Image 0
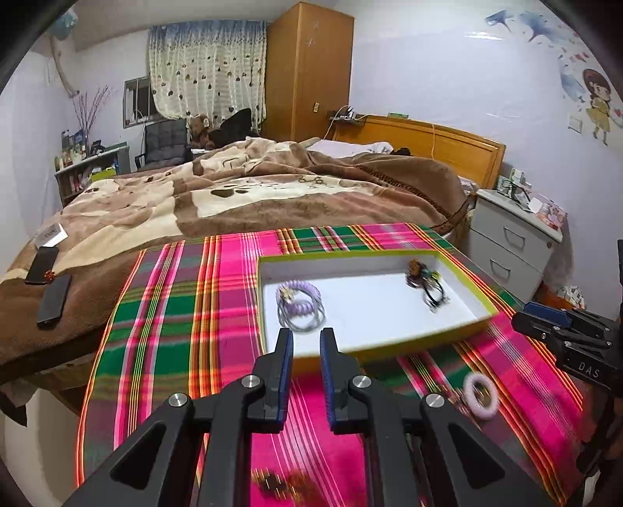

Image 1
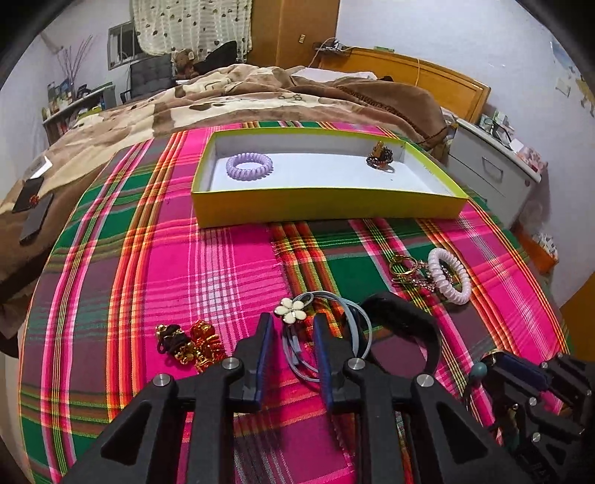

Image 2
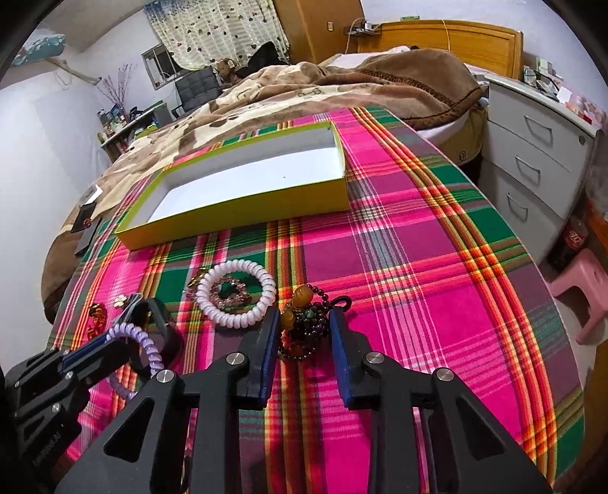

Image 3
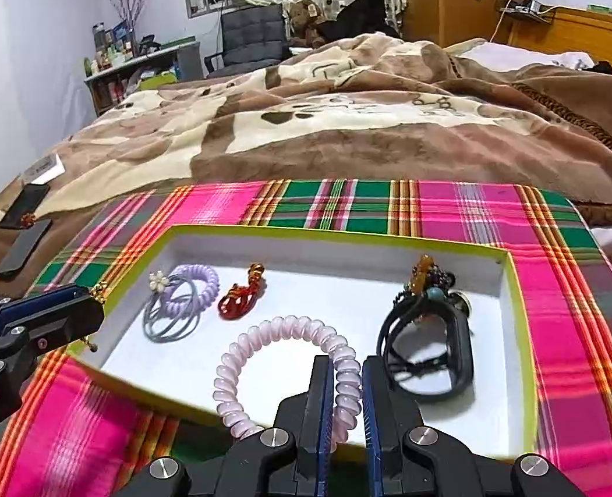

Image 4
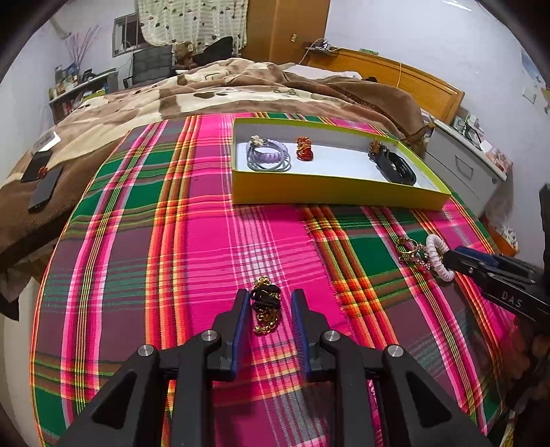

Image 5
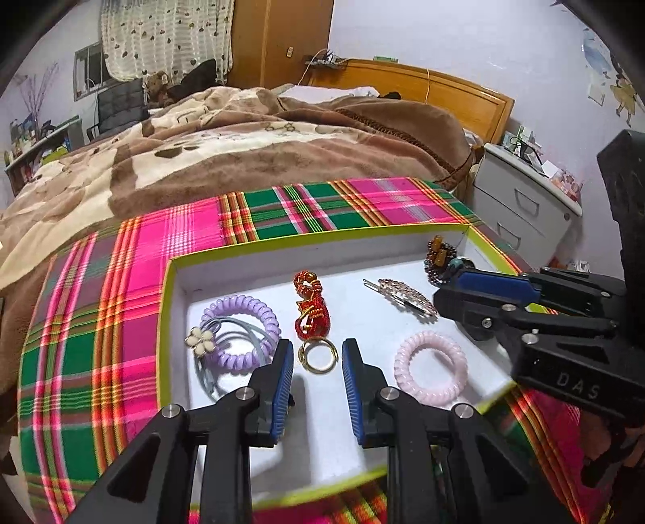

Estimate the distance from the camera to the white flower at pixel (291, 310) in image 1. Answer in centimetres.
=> 11.9 centimeters.
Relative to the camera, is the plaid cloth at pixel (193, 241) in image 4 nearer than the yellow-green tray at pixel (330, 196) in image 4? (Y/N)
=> Y.
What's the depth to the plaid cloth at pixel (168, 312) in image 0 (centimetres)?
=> 24.2 centimeters.
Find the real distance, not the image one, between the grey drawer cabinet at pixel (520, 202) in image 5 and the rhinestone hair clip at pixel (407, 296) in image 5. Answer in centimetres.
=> 76.4 centimeters.
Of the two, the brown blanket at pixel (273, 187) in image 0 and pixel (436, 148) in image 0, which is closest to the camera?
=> The brown blanket at pixel (273, 187) in image 0.
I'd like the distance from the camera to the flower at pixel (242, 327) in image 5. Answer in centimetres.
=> 14.4 centimeters.
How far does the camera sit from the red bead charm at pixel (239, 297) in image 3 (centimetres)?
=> 25.5 centimeters.
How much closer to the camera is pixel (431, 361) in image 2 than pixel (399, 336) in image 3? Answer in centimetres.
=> 11.0 centimeters.
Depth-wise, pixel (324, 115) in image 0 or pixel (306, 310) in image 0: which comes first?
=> Pixel (306, 310) in image 0.
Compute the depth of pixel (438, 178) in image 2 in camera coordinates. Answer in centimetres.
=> 19.7 centimeters.
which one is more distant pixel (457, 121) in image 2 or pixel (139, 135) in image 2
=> Pixel (139, 135) in image 2.
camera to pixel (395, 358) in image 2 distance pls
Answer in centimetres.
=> 11.1 centimeters.
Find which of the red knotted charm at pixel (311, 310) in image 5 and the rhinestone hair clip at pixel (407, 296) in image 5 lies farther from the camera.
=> The rhinestone hair clip.
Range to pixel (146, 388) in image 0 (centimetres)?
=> 16.1 centimeters.
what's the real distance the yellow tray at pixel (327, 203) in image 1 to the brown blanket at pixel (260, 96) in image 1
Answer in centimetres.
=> 90.0 centimeters.
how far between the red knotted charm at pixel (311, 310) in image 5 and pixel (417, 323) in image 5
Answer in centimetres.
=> 8.0 centimeters.
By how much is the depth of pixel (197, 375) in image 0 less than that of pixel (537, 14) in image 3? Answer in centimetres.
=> 99.1 centimeters.
